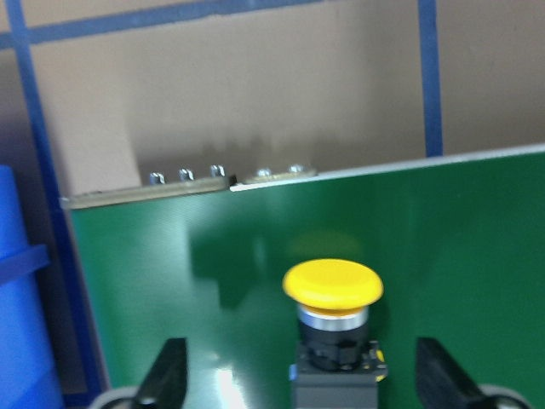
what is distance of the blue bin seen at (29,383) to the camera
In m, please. About 0.244 m.
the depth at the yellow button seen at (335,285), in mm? About 167 mm.
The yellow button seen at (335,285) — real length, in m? About 0.044 m.
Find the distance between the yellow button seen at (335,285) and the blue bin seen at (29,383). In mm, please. About 209 mm.
